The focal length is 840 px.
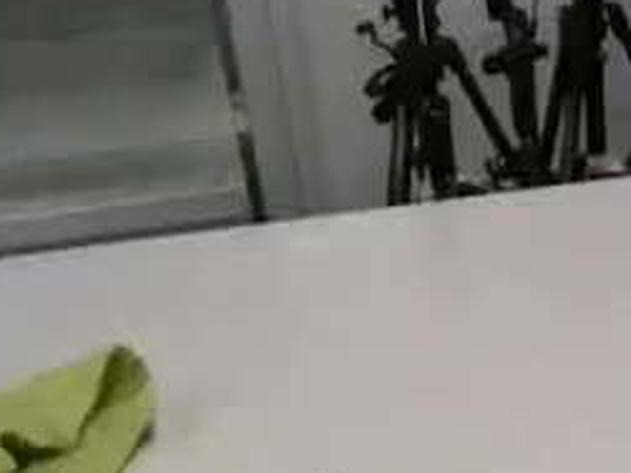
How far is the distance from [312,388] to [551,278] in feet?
0.608

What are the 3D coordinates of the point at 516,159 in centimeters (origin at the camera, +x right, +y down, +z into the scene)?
(31.5, -12.2, 129.3)

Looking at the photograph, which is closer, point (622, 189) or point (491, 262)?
point (491, 262)

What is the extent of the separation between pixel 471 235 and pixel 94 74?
3.410 ft

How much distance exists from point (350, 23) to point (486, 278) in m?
1.186

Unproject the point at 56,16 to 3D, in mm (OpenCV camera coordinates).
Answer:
(-402, -348, 1503)

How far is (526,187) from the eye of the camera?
128.9 cm

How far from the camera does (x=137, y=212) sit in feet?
3.920

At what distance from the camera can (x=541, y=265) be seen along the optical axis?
552mm

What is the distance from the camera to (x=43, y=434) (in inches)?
16.99

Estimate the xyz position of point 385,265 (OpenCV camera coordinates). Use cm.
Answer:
(5.2, 2.1, 60.5)

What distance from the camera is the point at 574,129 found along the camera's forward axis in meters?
1.273

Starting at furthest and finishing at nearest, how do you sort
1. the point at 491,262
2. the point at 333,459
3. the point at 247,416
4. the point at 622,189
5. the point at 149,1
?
the point at 149,1 → the point at 622,189 → the point at 491,262 → the point at 247,416 → the point at 333,459

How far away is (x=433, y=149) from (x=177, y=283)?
0.603 m

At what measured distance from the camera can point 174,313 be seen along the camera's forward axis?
0.585 meters

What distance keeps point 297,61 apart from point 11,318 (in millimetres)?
1111

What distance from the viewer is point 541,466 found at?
0.330m

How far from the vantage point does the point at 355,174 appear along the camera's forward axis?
5.596ft

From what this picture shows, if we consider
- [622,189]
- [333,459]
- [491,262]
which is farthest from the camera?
[622,189]

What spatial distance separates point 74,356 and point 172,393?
103 millimetres

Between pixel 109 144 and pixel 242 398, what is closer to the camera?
pixel 242 398

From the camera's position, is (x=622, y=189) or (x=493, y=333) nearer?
(x=493, y=333)

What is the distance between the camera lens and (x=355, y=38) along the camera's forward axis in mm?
1658
